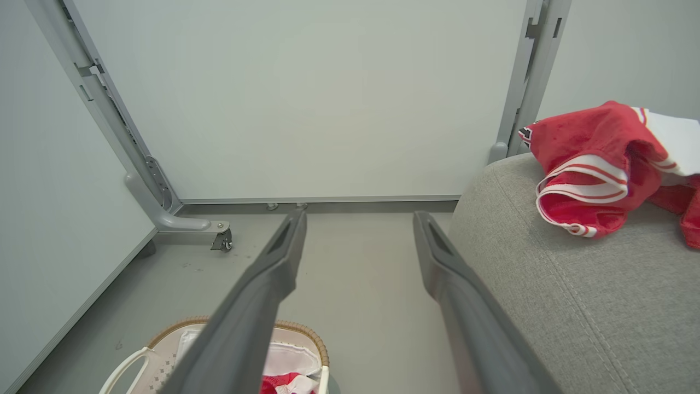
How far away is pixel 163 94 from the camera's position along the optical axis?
0.662m

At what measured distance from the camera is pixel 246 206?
94.5cm

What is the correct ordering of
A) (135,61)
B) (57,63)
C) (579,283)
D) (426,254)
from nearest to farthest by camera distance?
(426,254)
(579,283)
(57,63)
(135,61)

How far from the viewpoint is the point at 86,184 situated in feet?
1.849

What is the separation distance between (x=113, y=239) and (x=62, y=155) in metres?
0.216

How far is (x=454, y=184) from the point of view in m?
0.742

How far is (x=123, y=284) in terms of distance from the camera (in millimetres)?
703

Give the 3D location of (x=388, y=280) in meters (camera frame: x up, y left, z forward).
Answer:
(-0.201, -0.091, 0.638)

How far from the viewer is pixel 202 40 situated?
0.584 metres

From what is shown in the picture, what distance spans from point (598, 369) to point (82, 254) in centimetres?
84.5

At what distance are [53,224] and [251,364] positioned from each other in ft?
2.339

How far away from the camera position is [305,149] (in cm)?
72.2

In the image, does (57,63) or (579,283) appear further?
(57,63)

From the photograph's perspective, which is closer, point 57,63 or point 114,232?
point 57,63

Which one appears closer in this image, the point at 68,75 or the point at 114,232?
the point at 68,75

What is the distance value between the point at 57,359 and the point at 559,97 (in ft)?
4.116

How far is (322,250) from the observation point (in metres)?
0.740

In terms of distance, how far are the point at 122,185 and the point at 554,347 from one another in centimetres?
86.4

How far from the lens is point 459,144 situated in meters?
0.673

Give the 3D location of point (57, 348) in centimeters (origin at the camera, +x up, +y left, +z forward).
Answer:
(-34.5, 66.4, 56.1)

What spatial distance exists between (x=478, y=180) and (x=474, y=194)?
0.025 m

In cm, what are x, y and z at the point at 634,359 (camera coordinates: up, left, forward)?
(-11.4, -19.9, 17.4)

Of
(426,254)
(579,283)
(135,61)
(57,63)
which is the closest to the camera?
(426,254)
